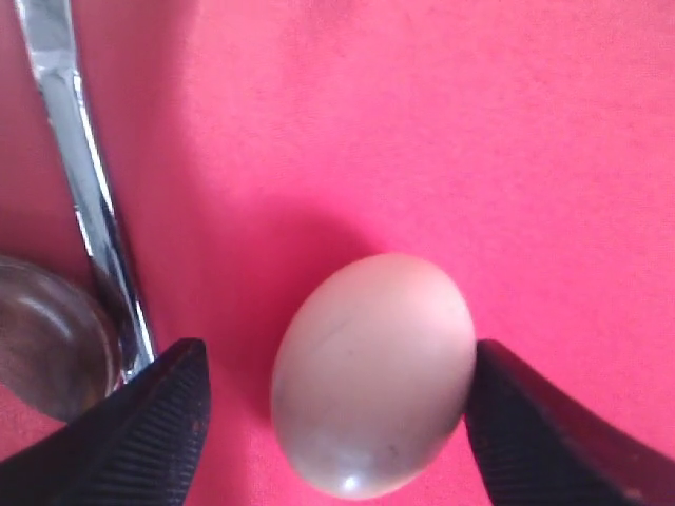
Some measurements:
the egg at (375, 361) lateral offset from jaws = 6mm to the right
vertical error from the gripper's centerline to the egg at (375, 361), wrist view = 15mm up
